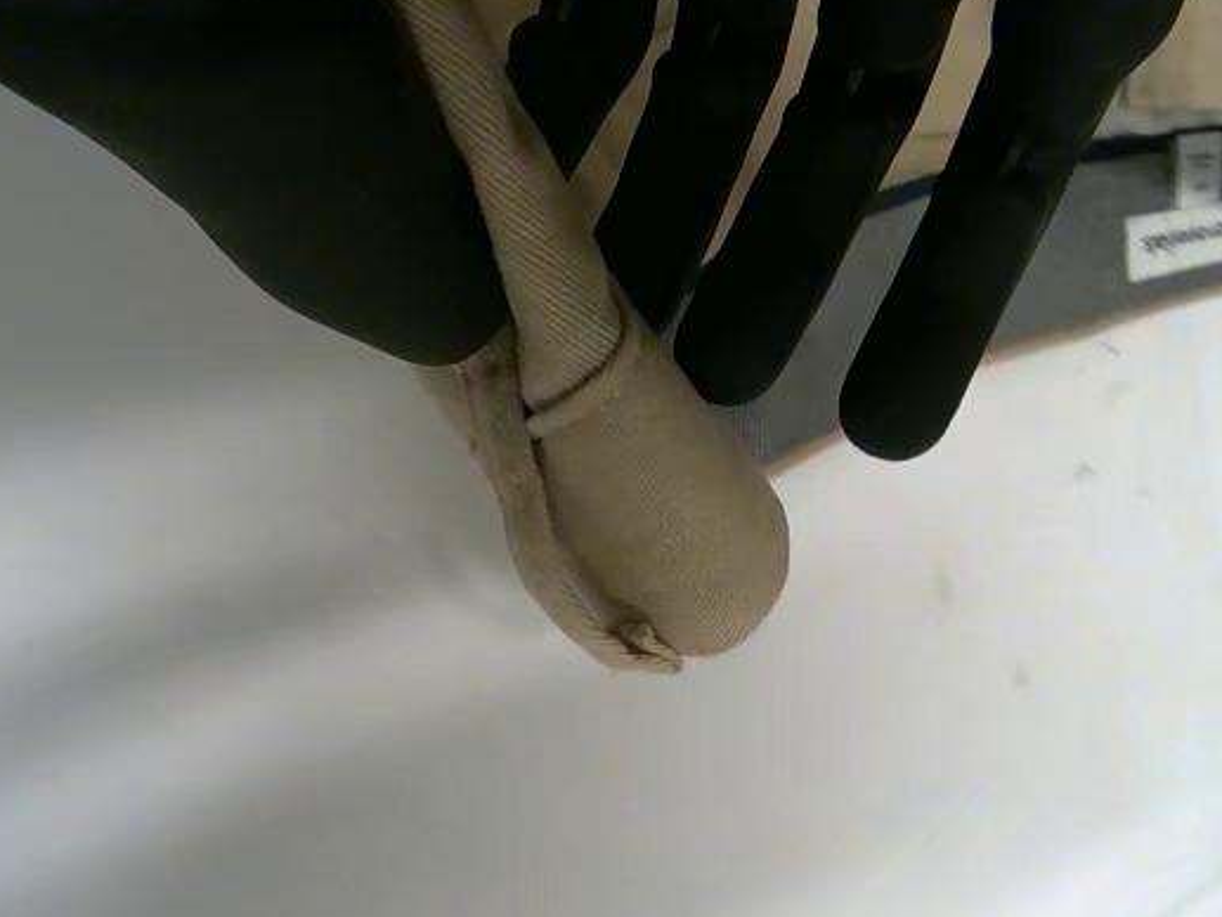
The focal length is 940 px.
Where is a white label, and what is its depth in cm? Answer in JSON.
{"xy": [1204, 235], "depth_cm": 26.4}
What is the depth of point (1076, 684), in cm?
24.5
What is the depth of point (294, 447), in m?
0.16
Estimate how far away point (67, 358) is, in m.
0.15
